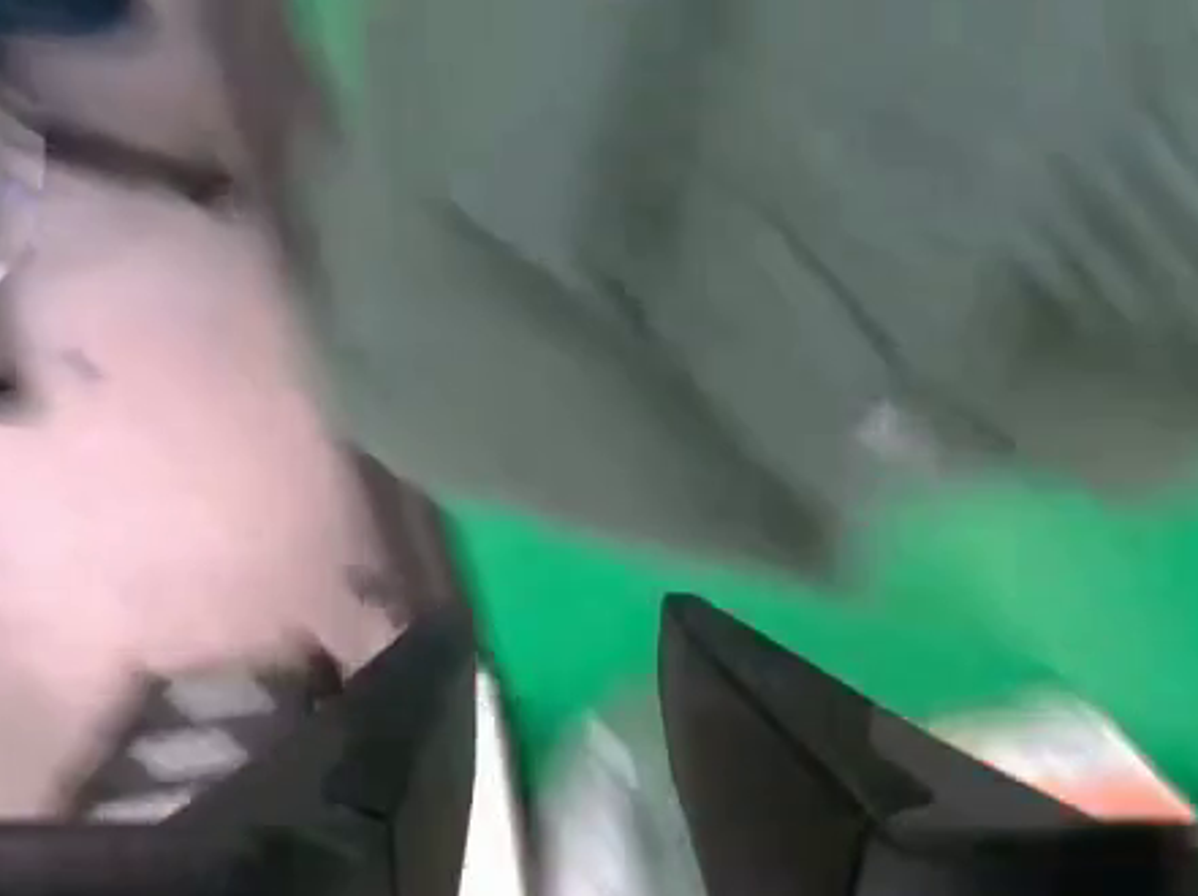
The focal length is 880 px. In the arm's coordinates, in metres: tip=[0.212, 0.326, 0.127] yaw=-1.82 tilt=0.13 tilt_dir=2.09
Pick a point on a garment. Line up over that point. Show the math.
Garment: at (775, 256)
Where the gripper would land: (586, 342)
Offset right in the picture ≈ 0.045 m
Offset up in the picture ≈ 0.022 m
Picture right, in the arm's axes = (cos(yaw), sin(yaw)) = (cos(-1.82), sin(-1.82)) = (-0.247, -0.969)
Picture up, in the arm's axes = (-sin(yaw), cos(yaw)) = (0.969, -0.247)
Move = offset right × picture right + offset up × picture up = 0.045 × (-0.247, -0.969) + 0.022 × (0.969, -0.247) = (0.010, -0.049) m
Goal = tip + move = (0.212, 0.326) + (0.010, -0.049) = (0.222, 0.277) m
Distance to move = √(0.010² + (-0.049)²) = 0.050 m
Already lined up (within 0.02 m)? 0.050 ≥ 0.02, so no
